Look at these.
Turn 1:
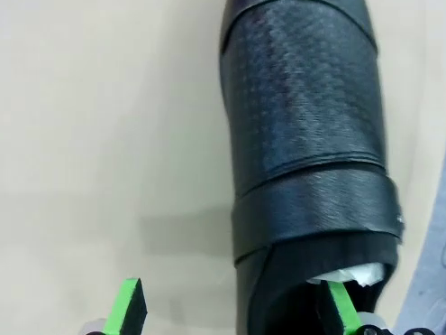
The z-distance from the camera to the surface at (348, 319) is 98mm.
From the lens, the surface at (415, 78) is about 184mm away.
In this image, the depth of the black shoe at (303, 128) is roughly 114mm.
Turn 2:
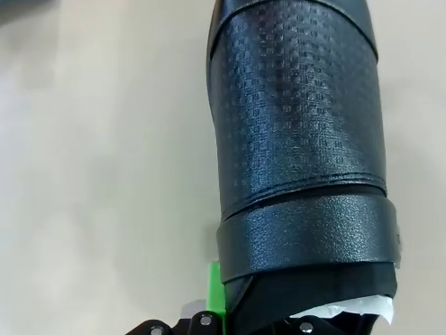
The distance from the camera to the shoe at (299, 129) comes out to 102mm.
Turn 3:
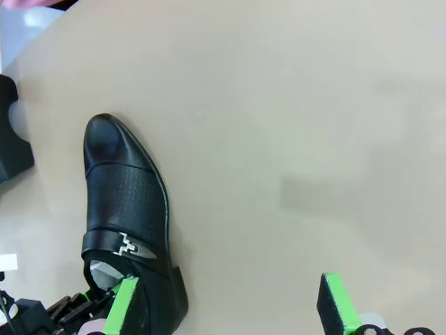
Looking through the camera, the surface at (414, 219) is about 281mm away.
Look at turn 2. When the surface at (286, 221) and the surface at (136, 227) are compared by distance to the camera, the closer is the surface at (286, 221).
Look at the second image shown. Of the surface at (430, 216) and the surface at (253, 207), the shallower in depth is the surface at (253, 207).
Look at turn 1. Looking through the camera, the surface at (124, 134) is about 182mm away.
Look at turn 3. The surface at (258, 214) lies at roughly 338mm from the camera.
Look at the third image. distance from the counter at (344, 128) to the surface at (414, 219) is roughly 114mm
